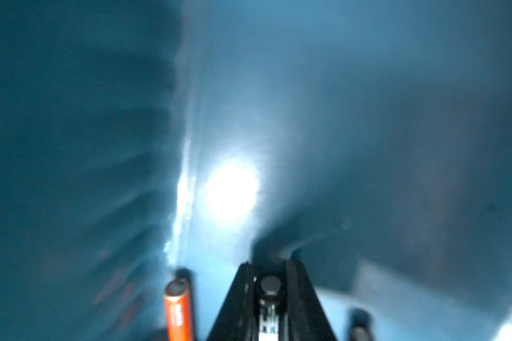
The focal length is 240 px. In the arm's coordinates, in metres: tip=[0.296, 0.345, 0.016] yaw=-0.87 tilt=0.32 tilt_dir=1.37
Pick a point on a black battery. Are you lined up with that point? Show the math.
Black battery: at (269, 288)
Going straight down, the gripper lands at: (271, 279)
Gap right in the image ≈ 0.000 m
Gap up in the image ≈ 0.005 m, after correcting for the viewing angle (in raw pixels, the point is below the landing spot)
Image right, in the arm's axes = (cos(yaw), sin(yaw)) = (cos(-0.87), sin(-0.87)) = (0.645, -0.764)
Image up, in the arm's axes = (-sin(yaw), cos(yaw)) = (0.764, 0.645)
Move = gap right · image right + gap up · image up = 0.000 · (0.645, -0.764) + 0.005 · (0.764, 0.645) = (0.004, 0.003) m
Target = tip + move = (0.296, 0.345) + (0.004, 0.003) = (0.300, 0.348) m
Distance to move = √(0.004² + 0.003²) = 0.005 m
Lined up (within 0.02 m)? 0.005 < 0.02, so yes
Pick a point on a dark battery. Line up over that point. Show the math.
Dark battery: at (360, 339)
Going straight down, the gripper lands at: (271, 279)
Gap right in the image ≈ 0.035 m
Gap up in the image ≈ -0.019 m
Image right, in the arm's axes = (cos(yaw), sin(yaw)) = (cos(-0.87), sin(-0.87)) = (0.645, -0.764)
Image up, in the arm's axes = (-sin(yaw), cos(yaw)) = (0.764, 0.645)
Move = gap right · image right + gap up · image up = 0.035 · (0.645, -0.764) + (-0.019) · (0.764, 0.645) = (0.008, -0.039) m
Target = tip + move = (0.296, 0.345) + (0.008, -0.039) = (0.304, 0.306) m
Distance to move = √(0.008² + (-0.039)²) = 0.040 m
Lined up already (within 0.02 m)? 0.040 ≥ 0.02, so no
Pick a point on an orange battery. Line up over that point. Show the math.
Orange battery: at (178, 315)
Going straight down, the gripper lands at: (271, 279)
Gap right in the image ≈ -0.036 m
Gap up in the image ≈ -0.014 m
Image right, in the arm's axes = (cos(yaw), sin(yaw)) = (cos(-0.87), sin(-0.87)) = (0.645, -0.764)
Image up, in the arm's axes = (-sin(yaw), cos(yaw)) = (0.764, 0.645)
Move = gap right · image right + gap up · image up = -0.036 · (0.645, -0.764) + (-0.014) · (0.764, 0.645) = (-0.034, 0.018) m
Target = tip + move = (0.296, 0.345) + (-0.034, 0.018) = (0.262, 0.363) m
Distance to move = √((-0.034)² + 0.018²) = 0.038 m
Lined up already (within 0.02 m)? 0.038 ≥ 0.02, so no
